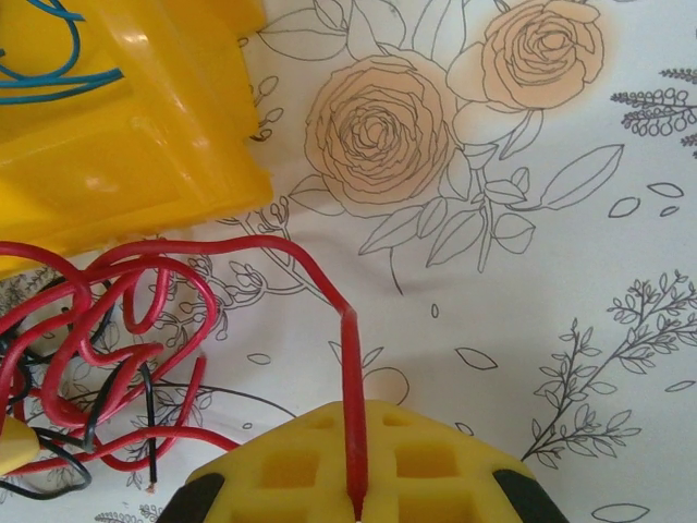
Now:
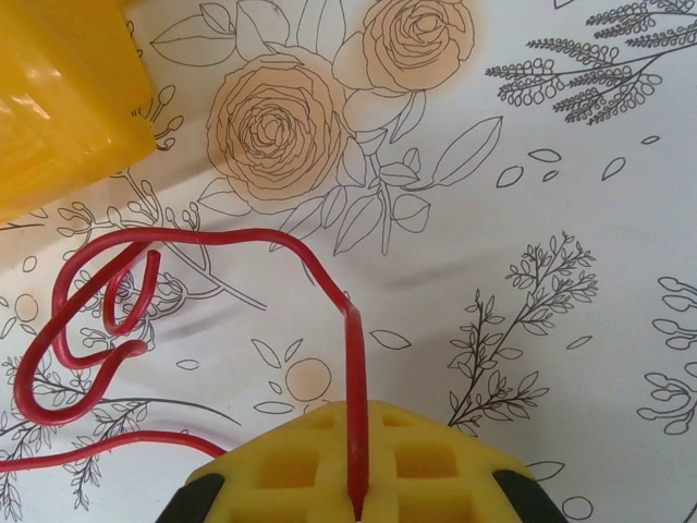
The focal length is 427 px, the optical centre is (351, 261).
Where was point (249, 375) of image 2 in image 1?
[323, 377]
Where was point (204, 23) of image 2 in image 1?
[315, 17]
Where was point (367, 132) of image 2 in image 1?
[476, 145]
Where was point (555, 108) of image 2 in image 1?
[684, 142]
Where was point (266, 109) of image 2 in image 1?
[371, 111]
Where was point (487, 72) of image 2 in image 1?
[613, 97]
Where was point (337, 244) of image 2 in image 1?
[431, 256]
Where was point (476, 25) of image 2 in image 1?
[607, 47]
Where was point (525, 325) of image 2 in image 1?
[623, 361]
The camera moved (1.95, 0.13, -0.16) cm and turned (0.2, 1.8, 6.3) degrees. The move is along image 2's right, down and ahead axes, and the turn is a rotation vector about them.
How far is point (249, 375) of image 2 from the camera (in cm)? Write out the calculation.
In image 1: (323, 377)
Lens distortion: small
Without the rotation = (323, 377) rotated by (-0.2, -1.8, -6.3) degrees = (323, 382)
Shift in x = 323 - 249 = 74 px
Pixels from centre = 323 - 351 = -28 px
Depth = (focal length · move right - pixels from centre · move ahead) / shift = (427 · 1.95 - (-28) · (-0.16)) / 74 = (832.65 - 4.48) / 74 = 828.17 / 74 = 11.2 cm
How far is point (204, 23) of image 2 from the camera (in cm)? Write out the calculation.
In image 1: (315, 17)
Lens distortion: small
Without the rotation = (315, 17) rotated by (-0.2, -1.8, -6.3) degrees = (275, 24)
Shift in x = 275 - 204 = 71 px
Pixels from centre = 275 - 351 = -76 px
Depth = (focal length · move right - pixels from centre · move ahead) / shift = (427 · 1.95 - (-76) · (-0.16)) / 71 = (832.65 - 12.16) / 71 = 820.49 / 71 = 11.6 cm
